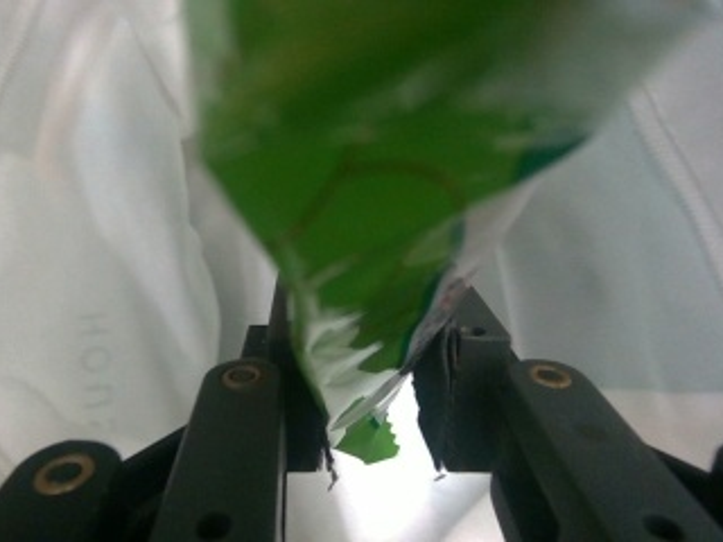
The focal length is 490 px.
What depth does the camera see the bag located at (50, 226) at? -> 6.2 in
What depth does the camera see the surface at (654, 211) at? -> 5.6 in
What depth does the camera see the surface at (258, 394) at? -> 2.7 in
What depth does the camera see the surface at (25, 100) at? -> 5.8 in
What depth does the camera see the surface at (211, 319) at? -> 6.8 in
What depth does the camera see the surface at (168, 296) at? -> 6.4 in
